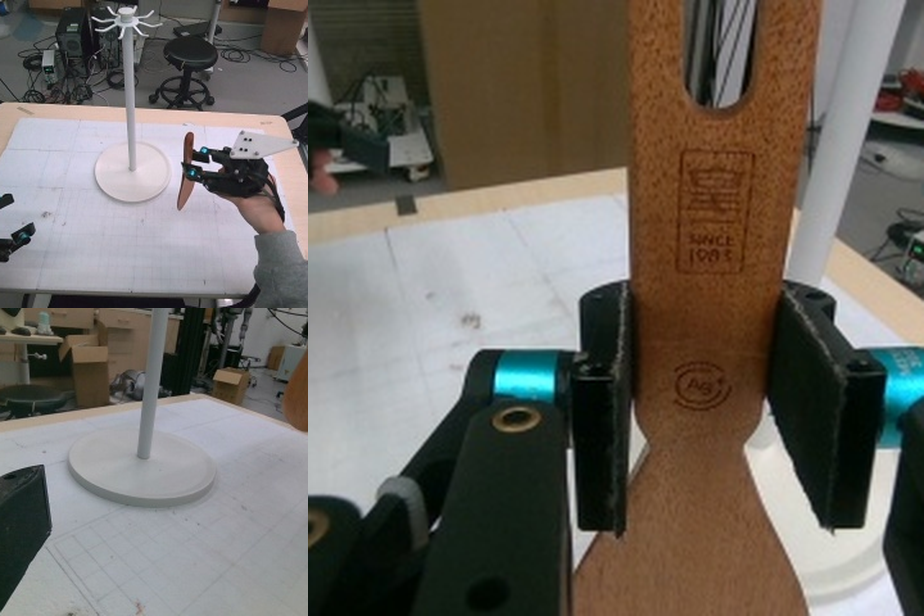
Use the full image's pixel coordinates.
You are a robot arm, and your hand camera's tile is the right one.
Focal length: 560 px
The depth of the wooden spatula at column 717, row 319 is 9 centimetres.
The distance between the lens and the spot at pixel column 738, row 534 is 10 centimetres.
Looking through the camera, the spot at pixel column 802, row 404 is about 8 centimetres away.
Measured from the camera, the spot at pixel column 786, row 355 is 9 centimetres away.
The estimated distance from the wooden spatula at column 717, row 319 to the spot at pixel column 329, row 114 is 41 centimetres.
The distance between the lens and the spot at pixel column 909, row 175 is 241 centimetres.
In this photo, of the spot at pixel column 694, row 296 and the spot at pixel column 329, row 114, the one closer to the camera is the spot at pixel column 694, row 296.
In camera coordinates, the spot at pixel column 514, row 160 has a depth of 202 centimetres.
